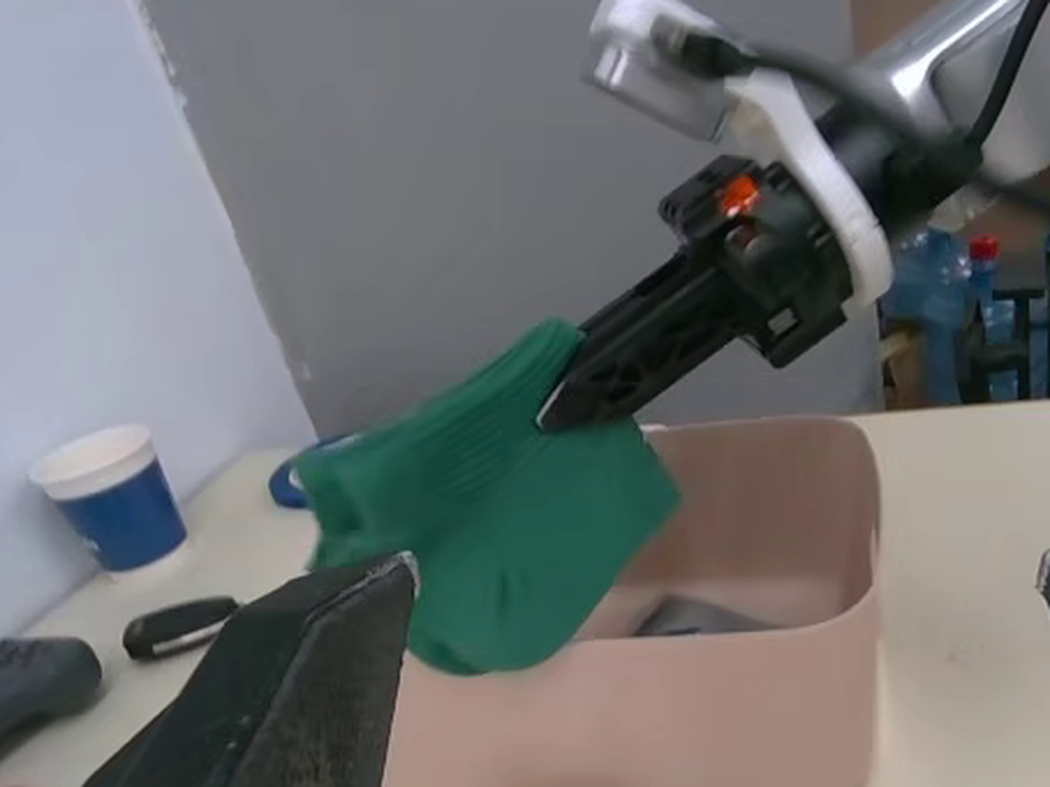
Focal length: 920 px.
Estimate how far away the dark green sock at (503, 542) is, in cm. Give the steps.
True span ≈ 8.9 cm
Endpoints: (426, 404), (561, 645)
Apparent span = √((561 − 426)² + (645 − 404)²) = 276 px
Distance from the camera = focal length × true span / apparent span = 920 × 8.9 / 276 = 29.7 cm
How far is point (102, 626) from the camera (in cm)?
60.4
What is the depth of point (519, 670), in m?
0.300
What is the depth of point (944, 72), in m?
0.283
